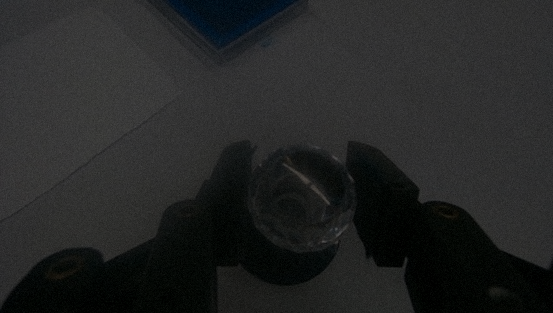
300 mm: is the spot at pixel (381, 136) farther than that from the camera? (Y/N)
N
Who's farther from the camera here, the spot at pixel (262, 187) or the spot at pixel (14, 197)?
the spot at pixel (14, 197)
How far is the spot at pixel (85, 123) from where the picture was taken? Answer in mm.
164 mm
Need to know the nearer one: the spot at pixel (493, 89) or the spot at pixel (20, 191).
the spot at pixel (20, 191)
